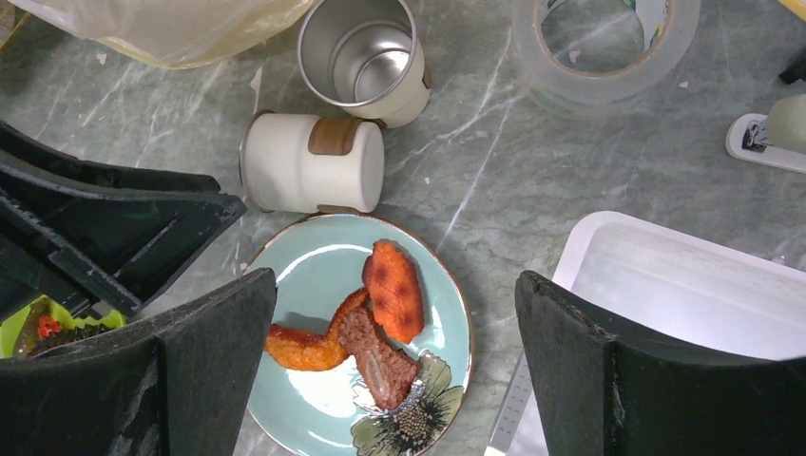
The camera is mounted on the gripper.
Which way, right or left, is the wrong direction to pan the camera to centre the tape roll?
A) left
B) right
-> A) left
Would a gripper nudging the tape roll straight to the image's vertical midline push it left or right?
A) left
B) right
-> A) left
